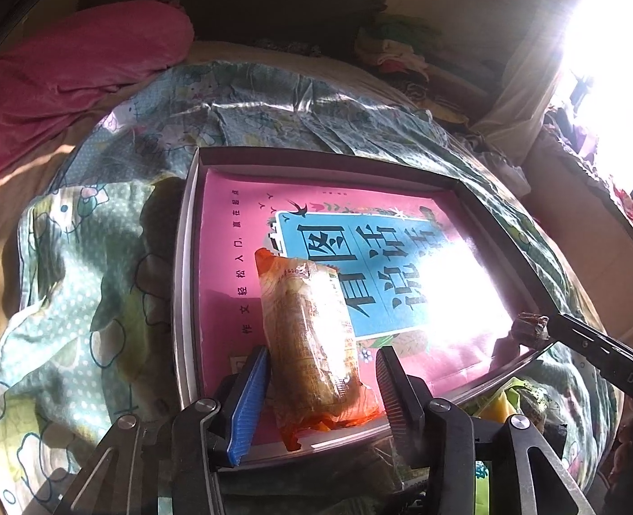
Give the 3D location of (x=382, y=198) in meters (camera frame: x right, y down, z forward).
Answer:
(0.067, -0.061, 0.275)

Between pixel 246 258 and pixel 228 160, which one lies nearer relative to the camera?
pixel 246 258

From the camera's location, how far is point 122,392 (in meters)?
0.098

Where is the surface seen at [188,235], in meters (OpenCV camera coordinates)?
(-0.080, -0.015, 0.161)

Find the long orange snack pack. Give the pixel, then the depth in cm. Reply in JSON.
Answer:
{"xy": [311, 346], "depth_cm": 10.7}

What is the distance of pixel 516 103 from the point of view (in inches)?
47.29

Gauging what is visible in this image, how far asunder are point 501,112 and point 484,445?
6.324 feet

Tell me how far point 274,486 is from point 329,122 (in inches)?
18.74

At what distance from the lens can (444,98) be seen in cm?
140.2

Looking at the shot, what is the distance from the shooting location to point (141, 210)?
0.173 metres

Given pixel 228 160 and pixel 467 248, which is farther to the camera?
pixel 467 248

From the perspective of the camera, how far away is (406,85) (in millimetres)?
1275

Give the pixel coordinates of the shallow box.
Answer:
(188, 287)

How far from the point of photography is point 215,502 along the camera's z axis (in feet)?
0.129

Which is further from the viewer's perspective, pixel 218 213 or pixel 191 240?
pixel 218 213

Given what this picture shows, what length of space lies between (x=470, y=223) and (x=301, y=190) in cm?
19.9

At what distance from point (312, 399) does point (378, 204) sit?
0.209 m

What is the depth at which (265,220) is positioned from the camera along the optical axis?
20.8 centimetres

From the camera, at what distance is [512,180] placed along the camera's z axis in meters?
1.108
